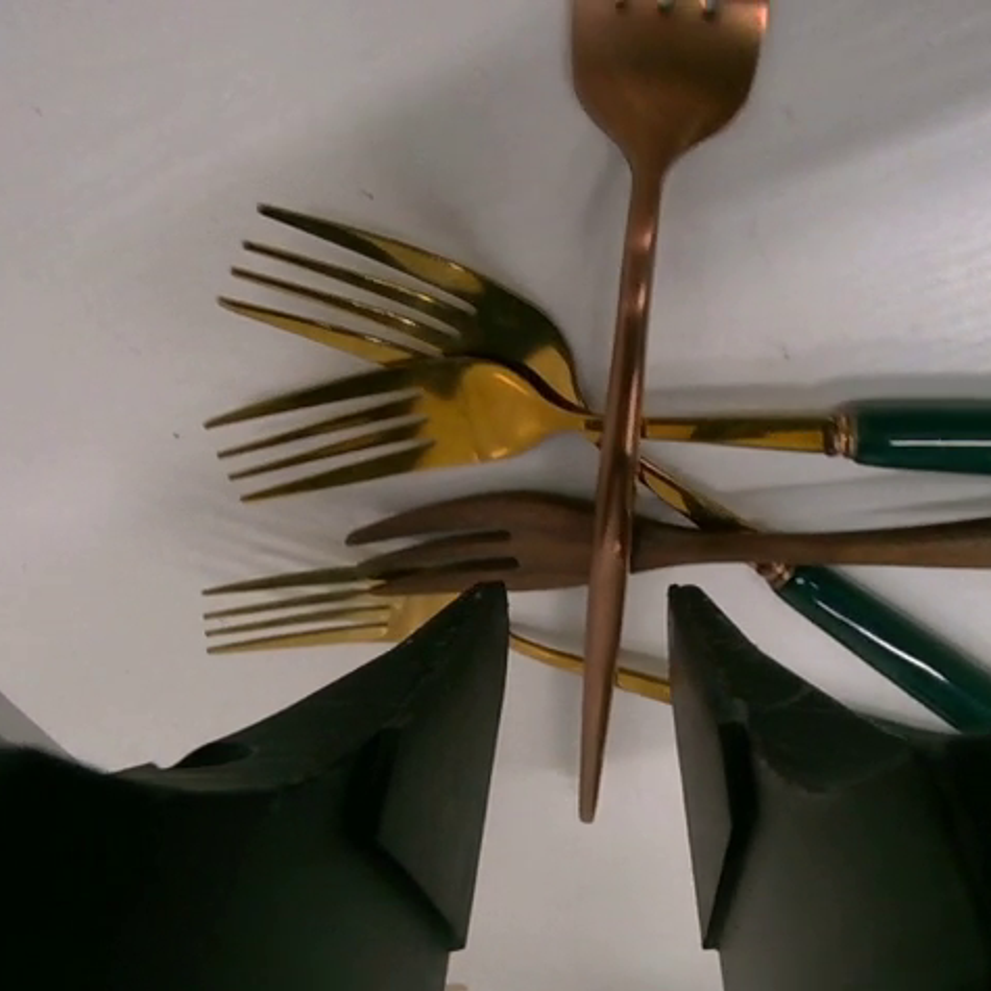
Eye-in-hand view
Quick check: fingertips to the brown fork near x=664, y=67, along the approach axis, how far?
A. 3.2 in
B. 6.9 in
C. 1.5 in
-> C
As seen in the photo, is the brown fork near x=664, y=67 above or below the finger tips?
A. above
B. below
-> A
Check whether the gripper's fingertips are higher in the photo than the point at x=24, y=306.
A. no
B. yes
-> A
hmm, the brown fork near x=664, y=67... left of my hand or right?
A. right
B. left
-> A
